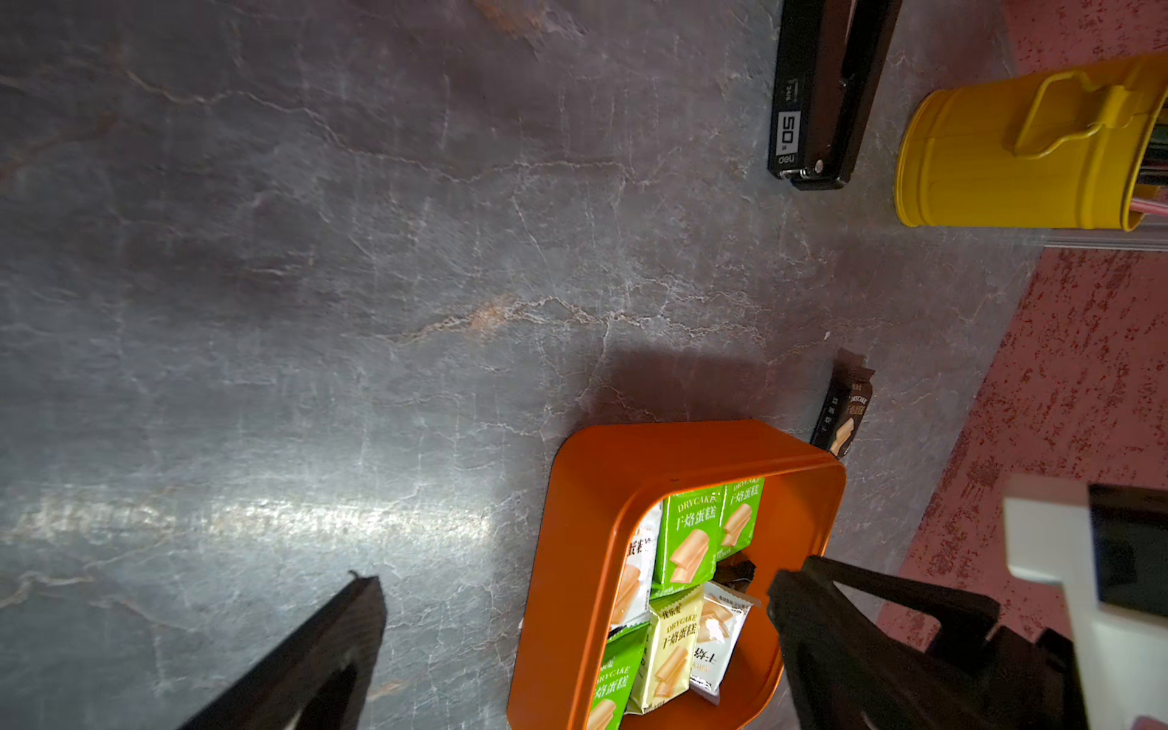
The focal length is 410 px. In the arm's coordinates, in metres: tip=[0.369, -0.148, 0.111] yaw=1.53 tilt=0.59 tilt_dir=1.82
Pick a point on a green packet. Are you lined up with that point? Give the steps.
Green packet: at (626, 645)
Spot straight below the gripper: (455, 426)
Gap right in the picture ≈ 0.076 m
Gap up in the picture ≈ -0.135 m
Picture right, in the arm's axes = (cos(yaw), sin(yaw)) = (cos(1.53), sin(1.53)) = (0.041, 0.999)
Picture up, in the arm's axes = (-sin(yaw), cos(yaw)) = (-0.999, 0.041)
Move = gap right · picture right + gap up · picture up = 0.076 · (0.041, 0.999) + (-0.135) · (-0.999, 0.041) = (0.138, 0.070) m
Goal = tip + move = (0.369, -0.148) + (0.138, 0.070) = (0.507, -0.078) m
Length of the move = √(0.138² + 0.070²) = 0.155 m
Lined up (within 0.02 m)? 0.155 ≥ 0.02, so no
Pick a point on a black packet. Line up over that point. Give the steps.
Black packet: at (849, 391)
Spot straight below the gripper: (455, 426)
Gap right in the picture ≈ 0.309 m
Gap up in the picture ≈ -0.044 m (measured in the arm's xy plane; from this camera angle, the point appears above the landing spot)
Picture right, in the arm's axes = (cos(yaw), sin(yaw)) = (cos(1.53), sin(1.53)) = (0.041, 0.999)
Picture up, in the arm's axes = (-sin(yaw), cos(yaw)) = (-0.999, 0.041)
Move = gap right · picture right + gap up · picture up = 0.309 · (0.041, 0.999) + (-0.044) · (-0.999, 0.041) = (0.057, 0.307) m
Goal = tip + move = (0.369, -0.148) + (0.057, 0.307) = (0.426, 0.159) m
Length of the move = √(0.057² + 0.307²) = 0.312 m
Lined up before the move (within 0.02 m)? 0.312 ≥ 0.02, so no
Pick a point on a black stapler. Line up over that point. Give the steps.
Black stapler: at (833, 34)
Spot straight below the gripper: (455, 426)
Gap right in the picture ≈ 0.189 m
Gap up in the picture ≈ 0.159 m
Picture right, in the arm's axes = (cos(yaw), sin(yaw)) = (cos(1.53), sin(1.53)) = (0.041, 0.999)
Picture up, in the arm's axes = (-sin(yaw), cos(yaw)) = (-0.999, 0.041)
Move = gap right · picture right + gap up · picture up = 0.189 · (0.041, 0.999) + 0.159 · (-0.999, 0.041) = (-0.151, 0.195) m
Goal = tip + move = (0.369, -0.148) + (-0.151, 0.195) = (0.218, 0.047) m
Length of the move = √((-0.151)² + 0.195²) = 0.247 m
Lined up before the move (within 0.02 m)? 0.247 ≥ 0.02, so no
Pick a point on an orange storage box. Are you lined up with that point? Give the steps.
Orange storage box: at (618, 467)
Spot straight below the gripper: (455, 426)
Gap right in the picture ≈ 0.061 m
Gap up in the picture ≈ -0.021 m
Picture right, in the arm's axes = (cos(yaw), sin(yaw)) = (cos(1.53), sin(1.53)) = (0.041, 0.999)
Picture up, in the arm's axes = (-sin(yaw), cos(yaw)) = (-0.999, 0.041)
Move = gap right · picture right + gap up · picture up = 0.061 · (0.041, 0.999) + (-0.021) · (-0.999, 0.041) = (0.023, 0.060) m
Goal = tip + move = (0.369, -0.148) + (0.023, 0.060) = (0.392, -0.088) m
Length of the move = √(0.023² + 0.060²) = 0.064 m
Lined up (within 0.02 m)? 0.064 ≥ 0.02, so no
